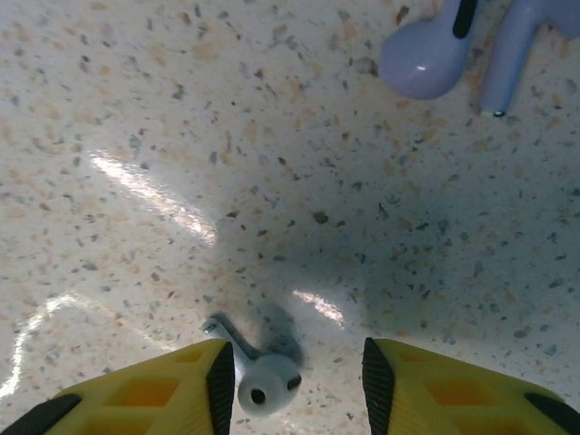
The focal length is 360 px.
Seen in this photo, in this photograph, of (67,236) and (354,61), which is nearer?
(354,61)

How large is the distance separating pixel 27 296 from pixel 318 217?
98mm

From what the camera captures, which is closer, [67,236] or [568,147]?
[568,147]

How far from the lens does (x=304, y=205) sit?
9.2cm

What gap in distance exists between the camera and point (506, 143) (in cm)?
8.1

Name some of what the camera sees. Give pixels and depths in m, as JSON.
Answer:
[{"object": "small white bud", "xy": [265, 381], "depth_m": 0.098}, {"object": "worktop", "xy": [134, 135], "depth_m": 0.092}, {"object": "purple bud", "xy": [425, 57], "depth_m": 0.067}]

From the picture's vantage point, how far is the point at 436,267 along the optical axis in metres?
0.093

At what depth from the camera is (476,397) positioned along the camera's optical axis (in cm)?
6.5

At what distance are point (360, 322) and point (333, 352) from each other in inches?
0.52

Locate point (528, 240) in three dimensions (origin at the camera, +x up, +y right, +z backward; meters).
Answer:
(-0.006, 0.058, -0.087)

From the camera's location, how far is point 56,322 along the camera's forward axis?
0.117 meters

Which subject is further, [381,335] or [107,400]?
[381,335]

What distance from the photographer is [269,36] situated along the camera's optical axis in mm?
80

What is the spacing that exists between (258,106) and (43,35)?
55 millimetres

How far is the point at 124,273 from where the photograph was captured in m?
0.107

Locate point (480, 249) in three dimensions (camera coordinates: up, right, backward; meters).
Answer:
(-0.008, 0.048, -0.090)

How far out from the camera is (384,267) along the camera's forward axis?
0.311ft

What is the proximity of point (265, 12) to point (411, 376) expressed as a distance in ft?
0.264
